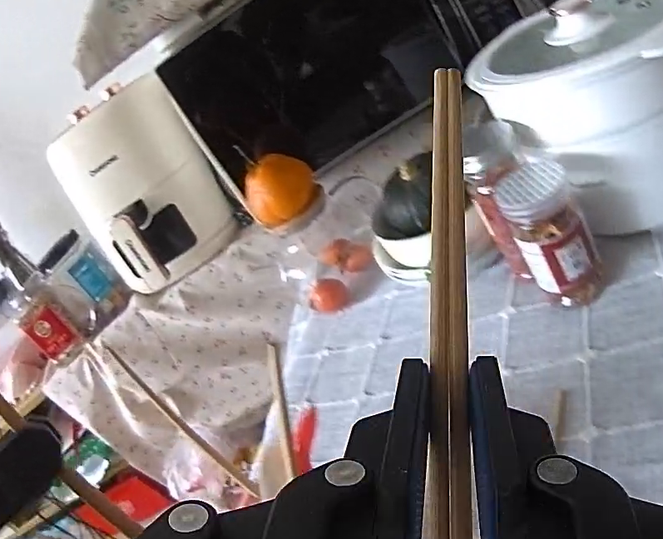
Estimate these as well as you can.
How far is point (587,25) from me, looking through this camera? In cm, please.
I'd say 36.3 cm.

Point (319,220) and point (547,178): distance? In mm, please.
I'd say 288 mm.

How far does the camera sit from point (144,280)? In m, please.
About 0.709 m from the camera.

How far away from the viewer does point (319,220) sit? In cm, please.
Its depth is about 58.5 cm.

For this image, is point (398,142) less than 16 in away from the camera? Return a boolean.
false

